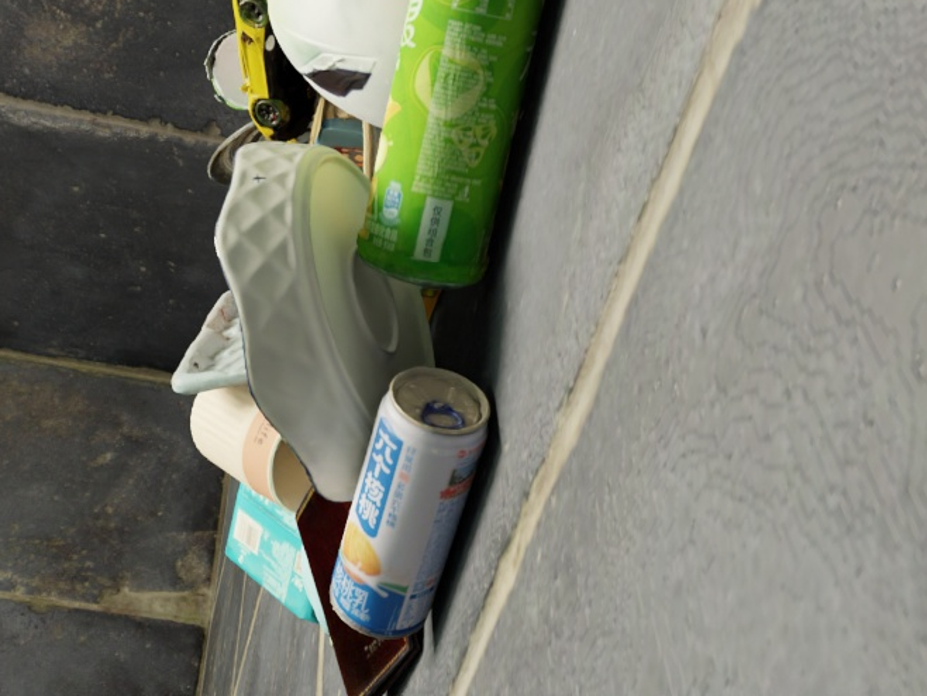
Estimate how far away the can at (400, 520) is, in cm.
63.7
